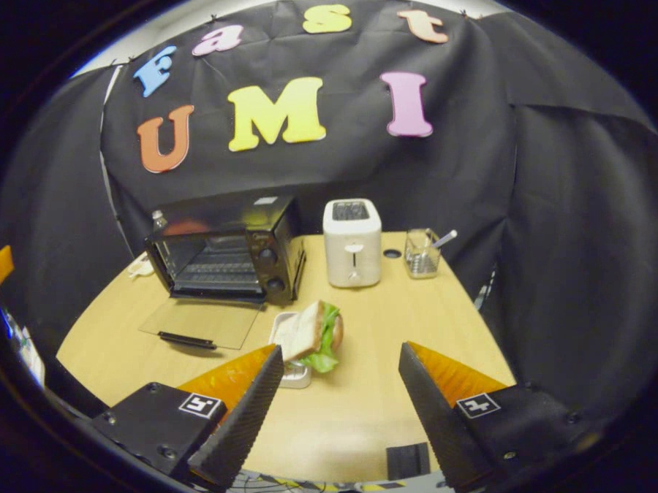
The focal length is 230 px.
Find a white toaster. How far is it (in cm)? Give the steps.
Position in the image: (349, 219)
Opposite edges: (324, 243), (380, 243)
Size in pixels = 380 - 324 = 56 px
True size: about 11.2 cm
Depth = focal length * true size / size in pixels = 230 * 11.2 / 56 = 46.0 cm
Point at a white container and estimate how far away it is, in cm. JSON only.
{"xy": [297, 374], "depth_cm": 29.6}
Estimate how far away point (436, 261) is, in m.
0.500
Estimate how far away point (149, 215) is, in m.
0.786
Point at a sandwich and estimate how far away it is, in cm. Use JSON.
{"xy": [311, 332], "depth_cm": 27.0}
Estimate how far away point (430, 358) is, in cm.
11.5
